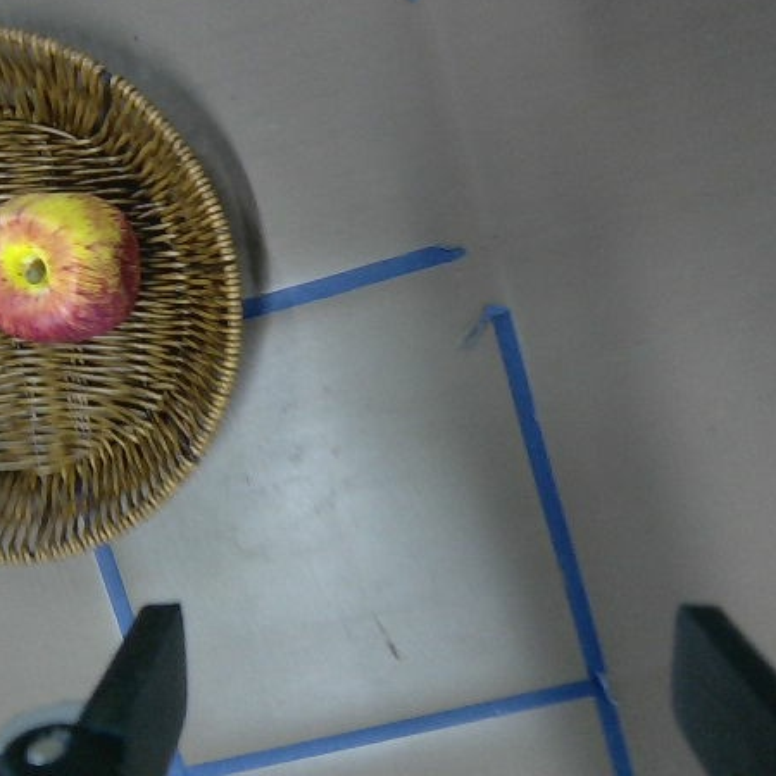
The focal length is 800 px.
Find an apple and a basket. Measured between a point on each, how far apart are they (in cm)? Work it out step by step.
Apple: at (56, 254), depth ≈ 33.4 cm
Basket: at (49, 447), depth ≈ 41.4 cm
Gap in the image plane ≈ 9.5 cm
Depth gap = 41.4 - 33.4 = 8.0 cm
Distance = √(gap in the image plane² + depth gap²) = √(9.5² + 8.0²) = 12.4 cm
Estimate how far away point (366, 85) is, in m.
0.384
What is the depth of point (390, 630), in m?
0.422
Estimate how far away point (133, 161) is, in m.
0.385
